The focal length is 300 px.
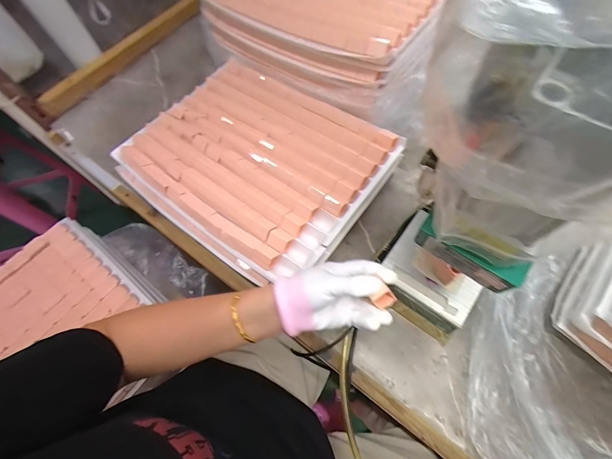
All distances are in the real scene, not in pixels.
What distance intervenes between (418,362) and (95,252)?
24.13 inches

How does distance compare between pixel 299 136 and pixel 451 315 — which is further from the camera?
pixel 299 136

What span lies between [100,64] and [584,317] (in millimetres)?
961

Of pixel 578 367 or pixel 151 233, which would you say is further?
pixel 151 233

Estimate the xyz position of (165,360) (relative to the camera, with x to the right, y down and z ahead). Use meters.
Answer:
(-0.158, 0.148, 0.344)

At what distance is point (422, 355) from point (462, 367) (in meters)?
0.05

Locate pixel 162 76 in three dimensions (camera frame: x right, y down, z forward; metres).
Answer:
(-0.332, -0.353, 0.705)

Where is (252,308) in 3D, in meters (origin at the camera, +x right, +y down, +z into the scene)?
(-0.058, 0.086, 0.335)

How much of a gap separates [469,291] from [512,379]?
0.12 m

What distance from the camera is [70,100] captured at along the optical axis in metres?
0.69

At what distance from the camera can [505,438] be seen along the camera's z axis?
0.36 m

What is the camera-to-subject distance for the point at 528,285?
0.40 meters

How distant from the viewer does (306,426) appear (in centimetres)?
44.5

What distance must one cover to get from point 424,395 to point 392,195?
0.30m

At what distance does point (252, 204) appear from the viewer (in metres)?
0.45

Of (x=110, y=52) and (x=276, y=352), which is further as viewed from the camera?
(x=110, y=52)

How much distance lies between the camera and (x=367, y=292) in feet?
1.06

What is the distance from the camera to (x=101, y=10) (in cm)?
61.8

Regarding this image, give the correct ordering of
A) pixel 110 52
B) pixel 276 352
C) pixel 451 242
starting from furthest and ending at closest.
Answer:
pixel 110 52 > pixel 276 352 > pixel 451 242

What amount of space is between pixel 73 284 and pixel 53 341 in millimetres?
317

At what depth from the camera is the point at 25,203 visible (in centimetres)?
104.9

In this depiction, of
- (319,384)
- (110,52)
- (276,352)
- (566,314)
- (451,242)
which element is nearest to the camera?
(451,242)

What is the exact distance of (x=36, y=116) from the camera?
655 millimetres
